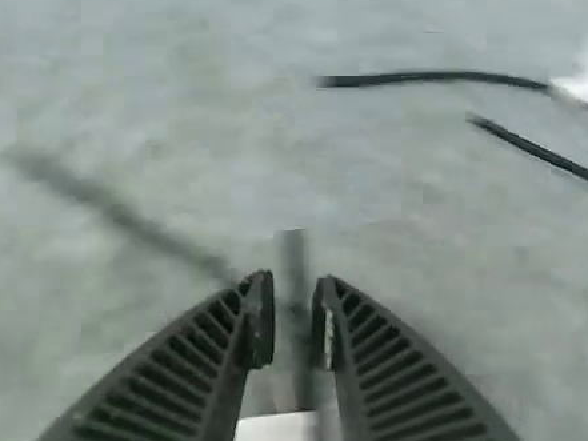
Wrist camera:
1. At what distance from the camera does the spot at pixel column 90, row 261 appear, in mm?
197 mm
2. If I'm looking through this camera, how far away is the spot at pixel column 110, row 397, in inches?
4 in
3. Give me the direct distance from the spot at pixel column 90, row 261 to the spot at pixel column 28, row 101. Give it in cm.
7 cm
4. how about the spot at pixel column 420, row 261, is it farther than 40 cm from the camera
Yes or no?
No
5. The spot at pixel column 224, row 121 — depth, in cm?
24 cm
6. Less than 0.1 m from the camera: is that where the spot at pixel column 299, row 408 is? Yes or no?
No
